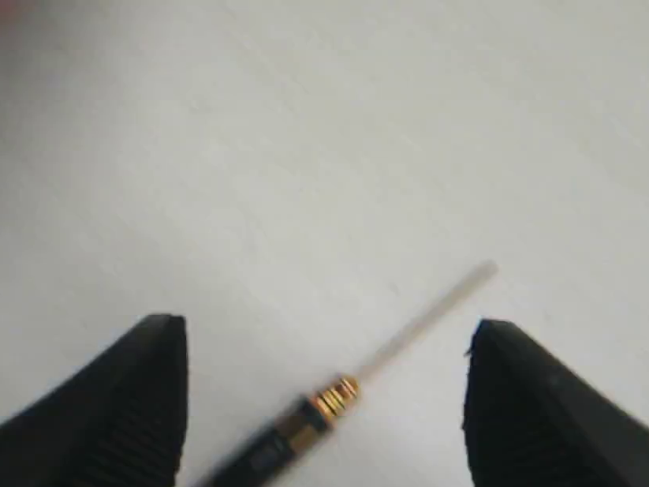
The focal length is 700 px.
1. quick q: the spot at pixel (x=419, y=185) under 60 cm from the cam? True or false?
True
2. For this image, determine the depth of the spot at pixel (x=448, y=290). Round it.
About 32 cm
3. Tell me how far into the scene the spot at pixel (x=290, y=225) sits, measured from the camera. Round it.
About 34 cm
